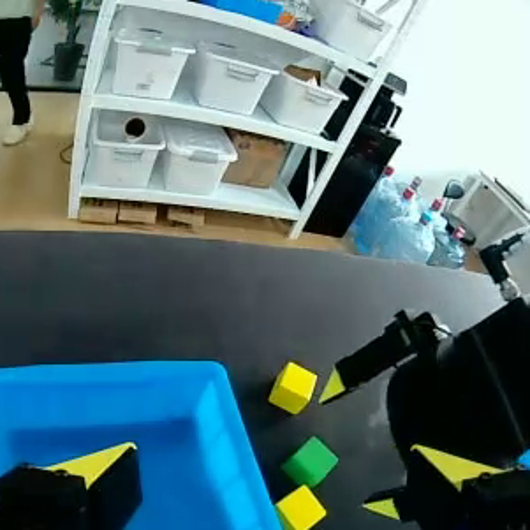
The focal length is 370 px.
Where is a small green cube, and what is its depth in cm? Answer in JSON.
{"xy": [312, 462], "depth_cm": 27.8}
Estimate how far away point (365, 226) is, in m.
1.956
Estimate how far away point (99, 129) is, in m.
1.189
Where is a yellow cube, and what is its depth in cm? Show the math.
Location: (293, 391)
Endpoints: (284, 408), (303, 368)
Apparent size = sqrt((303 - 284)^2 + (408 - 368)^2) = 44 px
True size: about 4.0 cm
Depth = focal length * true size / apparent size = 370 * 4.0 / 44 = 33.6 cm
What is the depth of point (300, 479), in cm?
28.2
